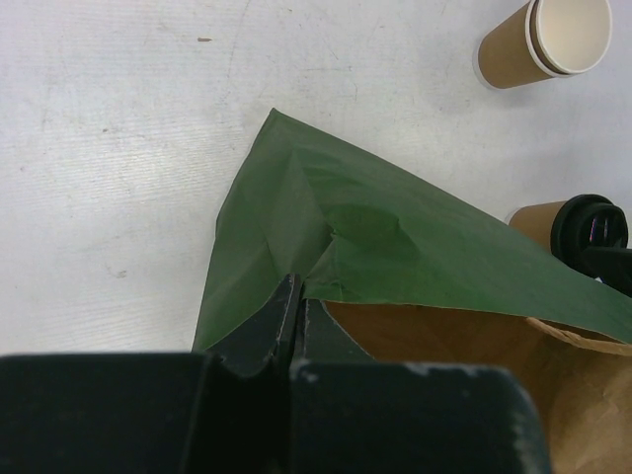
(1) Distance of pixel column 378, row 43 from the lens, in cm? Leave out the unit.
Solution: 40.9
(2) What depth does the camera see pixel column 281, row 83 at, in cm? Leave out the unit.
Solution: 38.4
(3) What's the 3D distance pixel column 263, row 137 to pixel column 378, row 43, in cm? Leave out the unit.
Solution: 16.8
